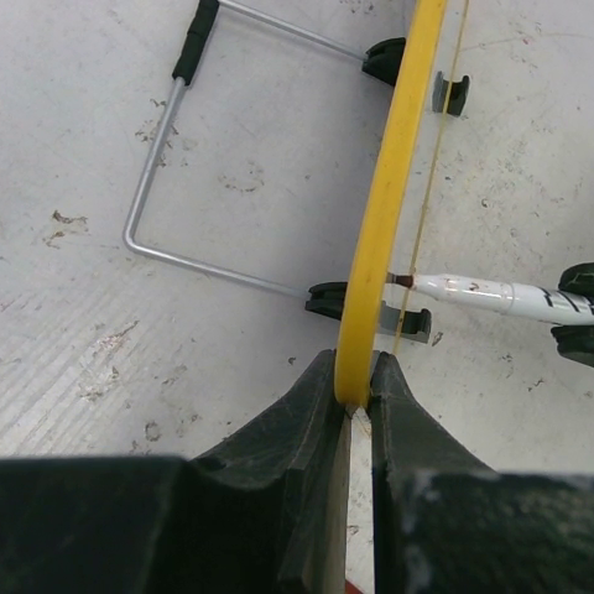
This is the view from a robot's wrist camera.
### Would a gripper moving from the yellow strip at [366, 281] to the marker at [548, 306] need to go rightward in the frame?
yes

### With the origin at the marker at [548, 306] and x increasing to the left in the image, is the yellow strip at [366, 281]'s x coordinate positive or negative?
positive

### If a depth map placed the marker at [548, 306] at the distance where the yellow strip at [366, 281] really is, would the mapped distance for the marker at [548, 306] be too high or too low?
too low

